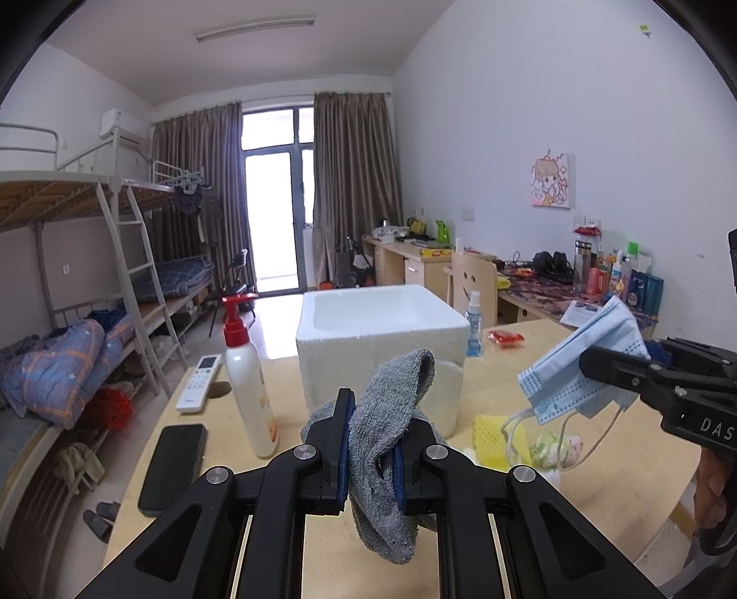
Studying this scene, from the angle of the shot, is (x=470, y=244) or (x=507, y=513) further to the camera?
(x=470, y=244)

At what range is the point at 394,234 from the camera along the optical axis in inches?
112.63

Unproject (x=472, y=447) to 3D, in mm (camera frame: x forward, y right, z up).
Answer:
(308, 130, -183)

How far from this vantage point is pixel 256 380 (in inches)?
11.46

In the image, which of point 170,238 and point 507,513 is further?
point 170,238

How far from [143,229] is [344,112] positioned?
9.552ft

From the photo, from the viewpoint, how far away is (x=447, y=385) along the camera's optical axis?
30.2 centimetres

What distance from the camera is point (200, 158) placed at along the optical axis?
2938 millimetres

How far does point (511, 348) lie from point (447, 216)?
7.170 ft

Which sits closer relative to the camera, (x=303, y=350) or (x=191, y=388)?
(x=303, y=350)

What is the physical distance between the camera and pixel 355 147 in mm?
3381

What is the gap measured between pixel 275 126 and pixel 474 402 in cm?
406.3

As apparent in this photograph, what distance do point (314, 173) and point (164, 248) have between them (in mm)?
2249

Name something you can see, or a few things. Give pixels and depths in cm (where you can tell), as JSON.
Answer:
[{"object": "remote", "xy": [199, 383], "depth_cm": 43.0}, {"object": "red packet", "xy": [506, 338], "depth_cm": 56.1}, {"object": "grey sock", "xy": [390, 418], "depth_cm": 8.4}, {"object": "open white foam box", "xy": [381, 324]}, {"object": "blue spray bottle", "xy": [473, 324]}, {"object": "yellow sponge", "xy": [495, 434]}]

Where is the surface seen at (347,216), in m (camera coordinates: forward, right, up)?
(3.601, -0.263, 1.067)

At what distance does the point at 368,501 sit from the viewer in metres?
0.072

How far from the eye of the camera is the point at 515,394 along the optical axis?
407 millimetres

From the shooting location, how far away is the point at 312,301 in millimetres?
375
